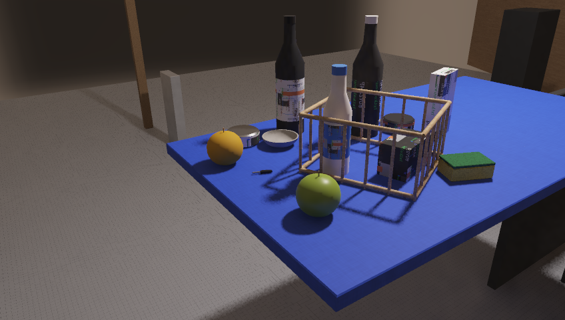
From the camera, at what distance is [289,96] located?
1.078m

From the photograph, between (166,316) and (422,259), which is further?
(166,316)

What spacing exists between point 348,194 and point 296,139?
0.850 ft

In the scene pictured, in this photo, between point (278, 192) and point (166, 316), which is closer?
point (278, 192)

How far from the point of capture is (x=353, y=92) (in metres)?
1.071

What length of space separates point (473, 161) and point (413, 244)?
1.002 ft

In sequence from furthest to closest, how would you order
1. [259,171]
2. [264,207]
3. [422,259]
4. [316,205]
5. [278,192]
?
[259,171], [278,192], [264,207], [316,205], [422,259]

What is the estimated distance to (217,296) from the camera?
1738 millimetres

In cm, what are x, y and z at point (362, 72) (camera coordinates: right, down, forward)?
(19.6, -21.5, 103.2)

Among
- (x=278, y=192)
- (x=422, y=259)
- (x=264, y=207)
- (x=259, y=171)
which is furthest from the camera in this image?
(x=259, y=171)

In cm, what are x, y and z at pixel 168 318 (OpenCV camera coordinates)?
(-44.4, 61.5, 163.2)

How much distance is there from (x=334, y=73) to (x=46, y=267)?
1.745 metres

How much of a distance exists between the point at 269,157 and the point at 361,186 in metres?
0.250

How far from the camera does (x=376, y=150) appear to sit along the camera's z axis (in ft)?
3.366

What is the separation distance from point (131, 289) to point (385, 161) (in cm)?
136.0

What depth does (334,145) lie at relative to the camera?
869mm

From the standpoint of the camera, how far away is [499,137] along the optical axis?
1091 mm

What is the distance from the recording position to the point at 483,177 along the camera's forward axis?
34.50 inches

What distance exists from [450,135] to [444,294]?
2.969ft

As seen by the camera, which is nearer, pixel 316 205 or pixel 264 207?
pixel 316 205

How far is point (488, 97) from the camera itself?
142.4 cm

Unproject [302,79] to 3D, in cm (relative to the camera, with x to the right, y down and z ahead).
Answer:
(5.0, -20.7, 107.6)

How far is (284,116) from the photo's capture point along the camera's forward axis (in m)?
1.104
